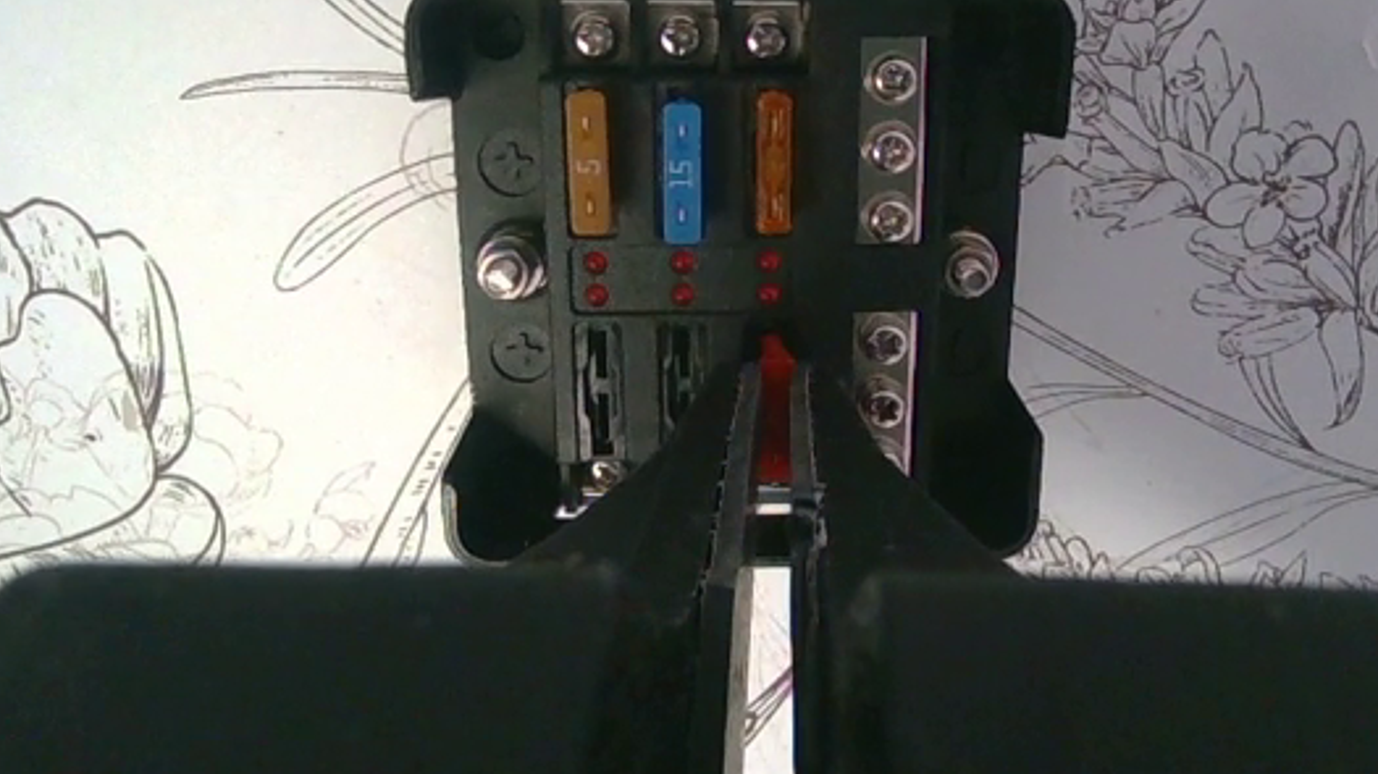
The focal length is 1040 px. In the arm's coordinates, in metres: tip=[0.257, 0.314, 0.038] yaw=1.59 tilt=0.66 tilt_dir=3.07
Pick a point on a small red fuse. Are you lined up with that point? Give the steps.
Small red fuse: pixel (780, 428)
Going straight down, the gripper lands at: (739, 327)
Offset right in the image: about 0.002 m
Offset up in the image: about 0.008 m (as if seen from straight overhead; perspective puts the point's pixel below the landing spot)
Image right, in the arm's axes = (cos(yaw), sin(yaw)) = (cos(1.59), sin(1.59)) = (-0.019, 1.000)
Image up, in the arm's axes = (-sin(yaw), cos(yaw)) = (-1.000, -0.019)
Move = offset right * image right + offset up * image up = 0.002 * (-0.019, 1.000) + 0.008 * (-1.000, -0.019) = (-0.008, 0.002) m
Target = tip + move = (0.257, 0.314) + (-0.008, 0.002) = (0.249, 0.316) m
Distance to move = sqrt((-0.008)^2 + 0.002^2) = 0.008 m
Lined up (within 0.02 m)? 0.008 < 0.02, so yes
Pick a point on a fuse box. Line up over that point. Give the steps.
Fuse box: pixel (725, 219)
Going straight down, the gripper lands at: (739, 327)
Offset right in the image: about -0.003 m
Offset up in the image: about 0.024 m
Image right, in the arm's axes = (cos(yaw), sin(yaw)) = (cos(1.59), sin(1.59)) = (-0.019, 1.000)
Image up, in the arm's axes = (-sin(yaw), cos(yaw)) = (-1.000, -0.019)
Move = offset right * image right + offset up * image up = -0.003 * (-0.019, 1.000) + 0.024 * (-1.000, -0.019) = (-0.024, -0.003) m
Target = tip + move = (0.257, 0.314) + (-0.024, -0.003) = (0.233, 0.311) m
Distance to move = sqrt((-0.024)^2 + (-0.003)^2) = 0.024 m
Lined up already (within 0.02 m)? 0.024 >= 0.02, so no
